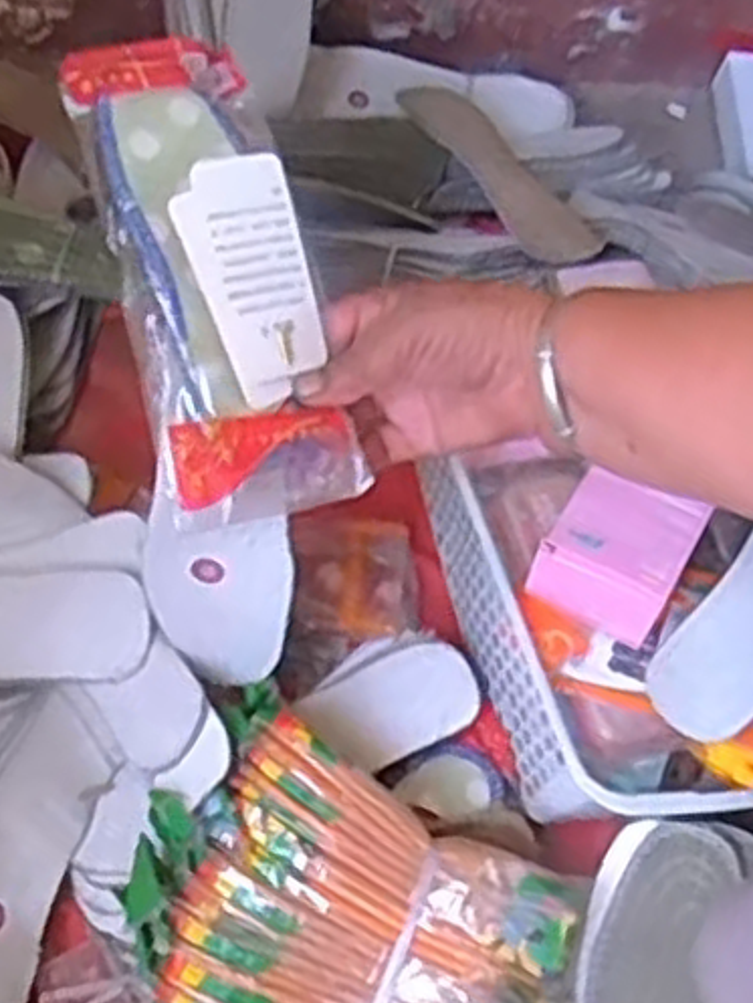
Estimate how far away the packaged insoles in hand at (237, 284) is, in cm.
52.8
